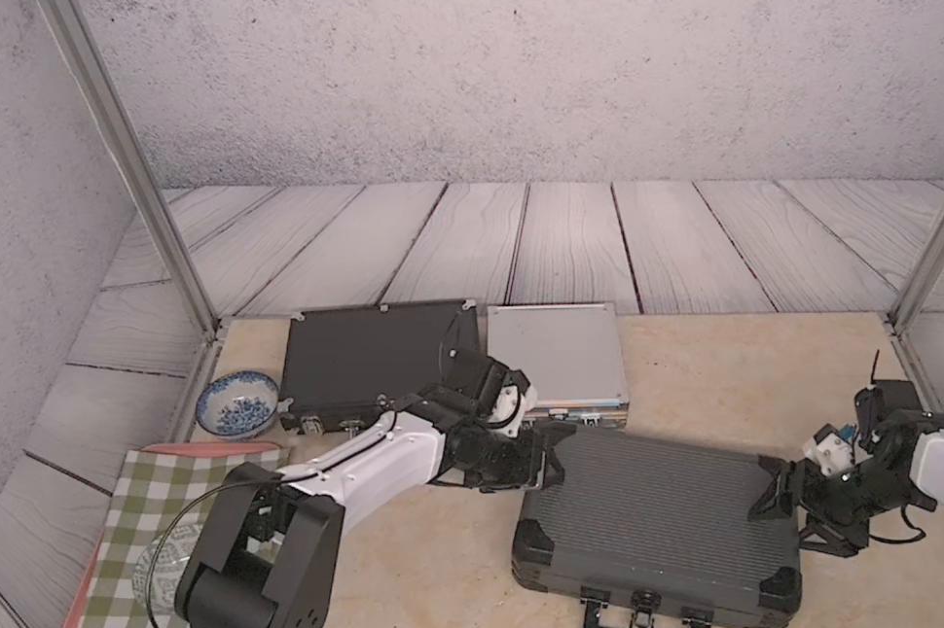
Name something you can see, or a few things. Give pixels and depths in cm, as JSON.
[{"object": "large black poker case", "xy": [660, 542], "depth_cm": 86.7}, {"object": "black carbon poker case", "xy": [346, 361], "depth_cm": 111.7}, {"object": "small silver poker case", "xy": [575, 354], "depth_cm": 110.9}, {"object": "pink cutting board", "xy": [224, 447], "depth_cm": 105.9}, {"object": "blue floral ceramic bowl", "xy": [240, 404], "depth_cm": 110.4}, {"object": "clear glass bowl", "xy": [158, 581], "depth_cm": 90.7}]
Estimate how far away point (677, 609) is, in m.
0.86
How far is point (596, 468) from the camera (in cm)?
92.3
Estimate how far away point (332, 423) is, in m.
1.07
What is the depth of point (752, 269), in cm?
120.6
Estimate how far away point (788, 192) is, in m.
1.09
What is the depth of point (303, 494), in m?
0.54
